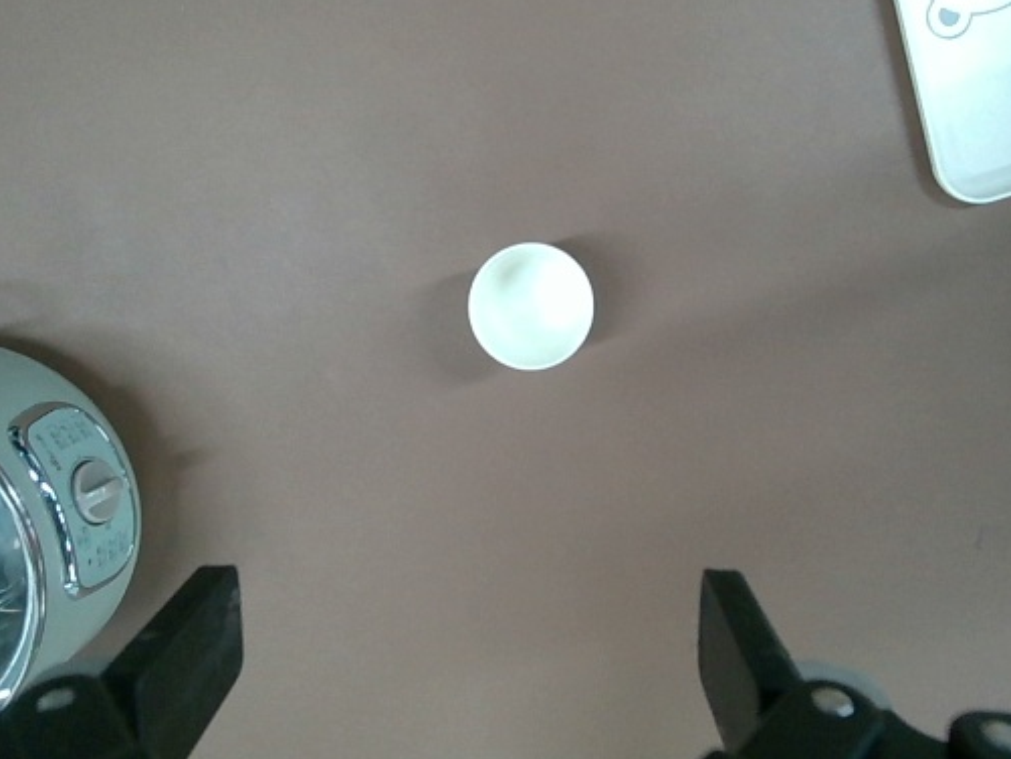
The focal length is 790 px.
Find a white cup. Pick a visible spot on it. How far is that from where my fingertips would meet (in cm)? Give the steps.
Where the fingertips would meet: pixel (469, 611), depth ~ 16.4 cm
White cup: pixel (533, 295), depth ~ 53.7 cm
Ahead = object depth - fingertip depth = 53.7 - 16.4 = 37.3 cm
Right of the fingertips ~ 2.0 cm
Down from the fingertips ~ -7.6 cm
Total distance = sqrt(ahead**2 + right**2 + down**2) = sqrt(37.3**2 + 2.0**2 + (-7.6)**2) = 38.1 cm
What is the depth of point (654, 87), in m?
0.546
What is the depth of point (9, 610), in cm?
51.2
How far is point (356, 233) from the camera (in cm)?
55.5
